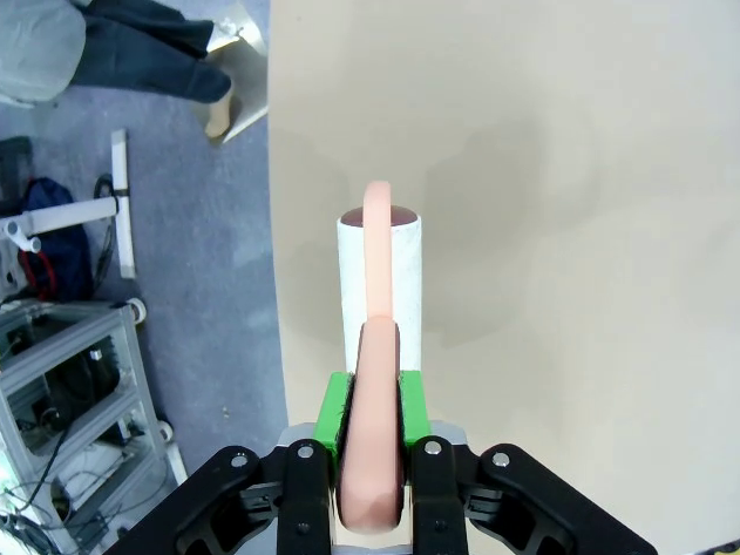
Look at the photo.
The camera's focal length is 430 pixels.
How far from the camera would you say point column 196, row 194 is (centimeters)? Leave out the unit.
122.5
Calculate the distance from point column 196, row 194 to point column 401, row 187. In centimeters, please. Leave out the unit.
111.5
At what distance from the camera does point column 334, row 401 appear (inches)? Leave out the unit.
5.1
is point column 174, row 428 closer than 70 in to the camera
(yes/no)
Yes.
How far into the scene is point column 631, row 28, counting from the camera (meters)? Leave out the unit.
0.224
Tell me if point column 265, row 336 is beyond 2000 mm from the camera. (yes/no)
No.
